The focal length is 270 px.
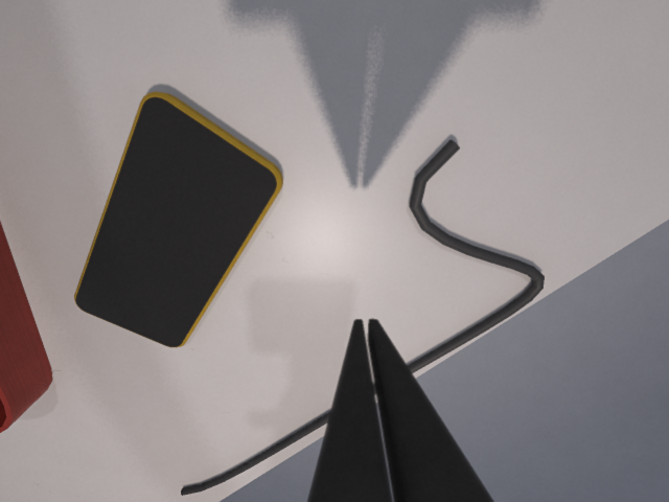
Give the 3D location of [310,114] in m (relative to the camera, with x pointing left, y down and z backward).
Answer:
(0.011, -0.063, -0.125)

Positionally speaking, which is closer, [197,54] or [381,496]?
[381,496]

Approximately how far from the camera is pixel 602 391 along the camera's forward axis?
1.274 metres

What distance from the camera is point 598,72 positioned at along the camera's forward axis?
119mm

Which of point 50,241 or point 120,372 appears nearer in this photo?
point 50,241

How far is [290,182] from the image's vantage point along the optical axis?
138 mm

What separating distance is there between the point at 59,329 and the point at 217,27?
209 mm

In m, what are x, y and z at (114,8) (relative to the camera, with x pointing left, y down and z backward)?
(0.087, -0.095, -0.107)

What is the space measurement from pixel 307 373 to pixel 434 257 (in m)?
0.126

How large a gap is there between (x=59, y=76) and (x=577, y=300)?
4.629 feet

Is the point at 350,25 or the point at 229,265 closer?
the point at 350,25

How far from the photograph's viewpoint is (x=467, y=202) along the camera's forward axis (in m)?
0.145

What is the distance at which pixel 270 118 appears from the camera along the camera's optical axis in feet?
0.410

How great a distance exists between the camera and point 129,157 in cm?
12.4

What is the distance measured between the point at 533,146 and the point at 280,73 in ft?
0.408

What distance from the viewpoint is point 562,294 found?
3.331 feet

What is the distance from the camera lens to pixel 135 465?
25.6cm
